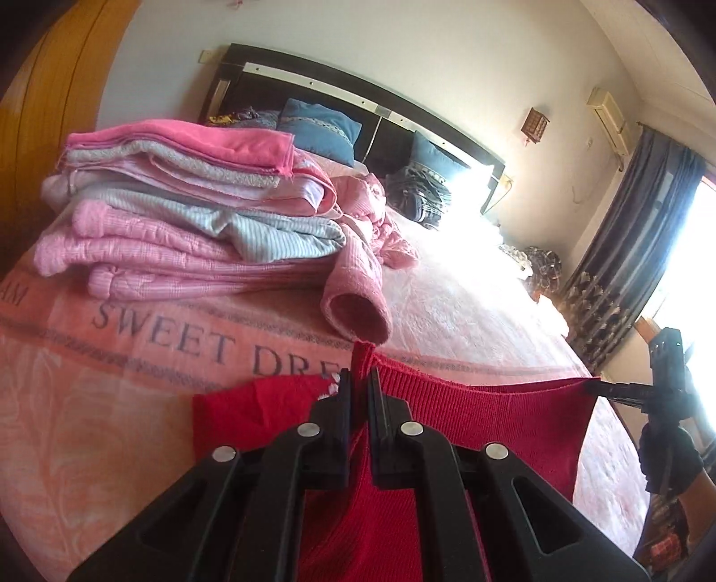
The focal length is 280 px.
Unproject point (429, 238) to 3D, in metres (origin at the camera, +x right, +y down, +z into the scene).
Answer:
(0.285, -0.259, 1.042)

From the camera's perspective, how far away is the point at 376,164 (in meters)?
1.401

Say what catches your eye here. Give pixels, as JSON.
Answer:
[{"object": "bed", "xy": [112, 381]}, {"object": "red sweater", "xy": [492, 417]}]

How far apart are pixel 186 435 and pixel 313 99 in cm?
153.3

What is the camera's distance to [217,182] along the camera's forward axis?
27.2 centimetres

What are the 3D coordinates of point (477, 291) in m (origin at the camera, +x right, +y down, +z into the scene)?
(0.374, -0.039, 0.802)

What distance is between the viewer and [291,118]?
3.498 feet

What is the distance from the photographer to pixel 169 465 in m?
0.156

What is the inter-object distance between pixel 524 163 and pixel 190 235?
2.245 meters

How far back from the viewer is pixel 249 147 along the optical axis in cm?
28.2

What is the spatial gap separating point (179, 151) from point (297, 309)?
0.268 metres

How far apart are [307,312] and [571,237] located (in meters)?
2.995

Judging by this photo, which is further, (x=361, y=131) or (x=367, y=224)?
(x=361, y=131)

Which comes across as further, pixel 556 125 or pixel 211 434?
pixel 556 125

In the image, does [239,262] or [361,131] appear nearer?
[239,262]

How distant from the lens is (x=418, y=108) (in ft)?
4.241

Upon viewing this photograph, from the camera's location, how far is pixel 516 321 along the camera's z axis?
2.513 ft

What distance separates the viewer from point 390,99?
123.4cm
